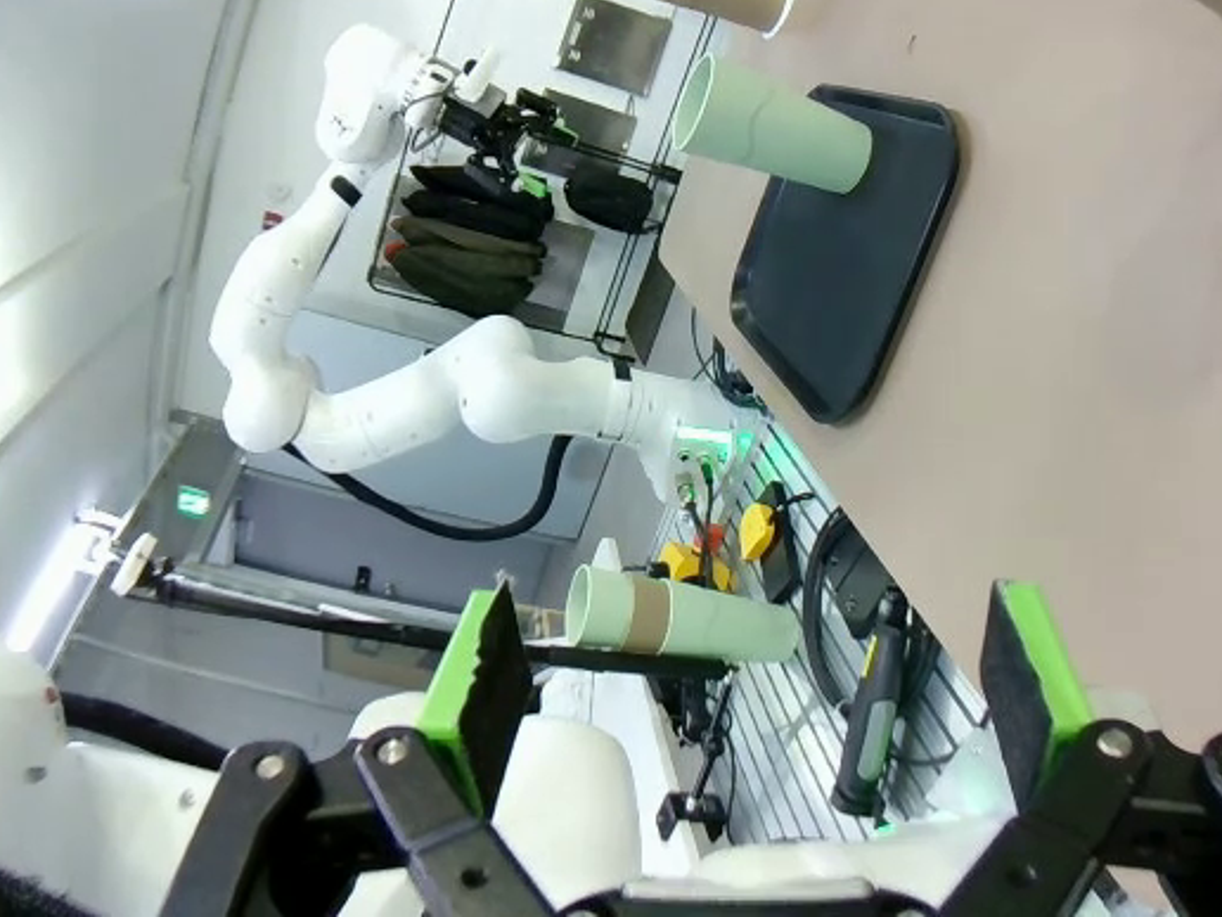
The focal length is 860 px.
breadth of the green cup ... 7.0 centimetres
